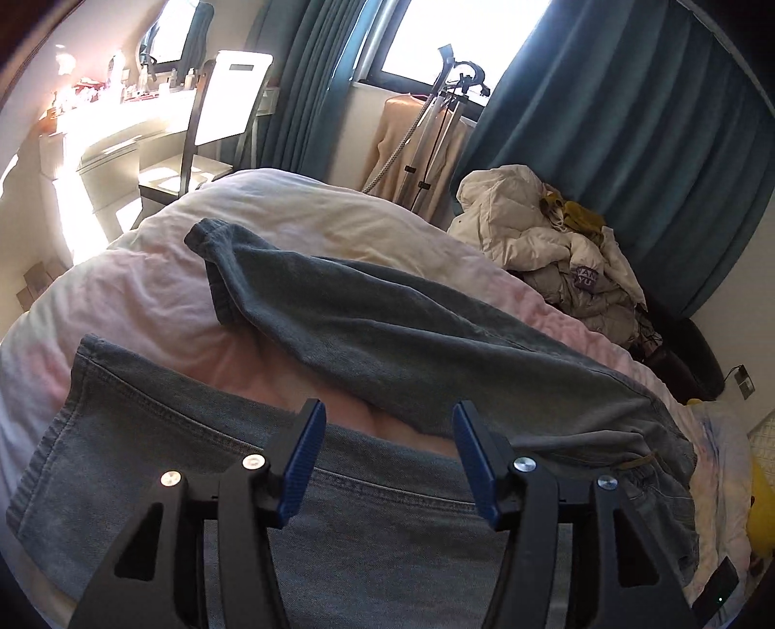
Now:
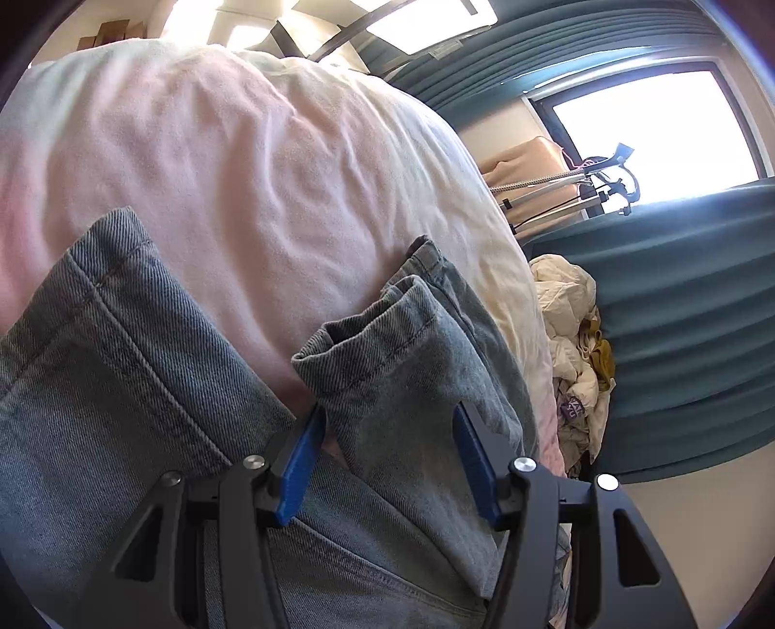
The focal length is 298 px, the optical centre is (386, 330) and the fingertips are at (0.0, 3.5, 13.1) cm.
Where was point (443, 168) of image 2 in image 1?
[256, 205]
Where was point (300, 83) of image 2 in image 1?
[144, 238]
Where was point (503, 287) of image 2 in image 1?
[354, 235]
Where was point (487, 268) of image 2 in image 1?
[332, 234]
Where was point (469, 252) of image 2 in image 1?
[303, 236]
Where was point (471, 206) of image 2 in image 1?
[294, 210]
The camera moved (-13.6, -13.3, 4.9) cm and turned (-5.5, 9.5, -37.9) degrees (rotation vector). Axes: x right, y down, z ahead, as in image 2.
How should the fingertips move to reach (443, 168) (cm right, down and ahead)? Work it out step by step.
Match in image 1: (256, 205)
Lens distortion: too large to triangulate
Estimated depth ≈ 27.2 cm
Right of the camera ≈ 5.9 cm
Down from the camera ≈ -16.9 cm
Offset = (right, down, depth) - fingertips = (5.9, -16.9, 27.2) - (0.0, 3.5, 13.1) = (5.9, -20.4, 14.1) cm
Would closing now pinch that exact spot? no
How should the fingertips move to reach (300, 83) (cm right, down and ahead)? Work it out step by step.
Match in image 1: (144, 238)
Lens distortion: too large to triangulate
Estimated depth ≈ 15.6 cm
Right of the camera ≈ -6.4 cm
Down from the camera ≈ -18.3 cm
Offset = (right, down, depth) - fingertips = (-6.4, -18.3, 15.6) - (0.0, 3.5, 13.1) = (-6.4, -21.8, 2.5) cm
Would closing now pinch that exact spot? no
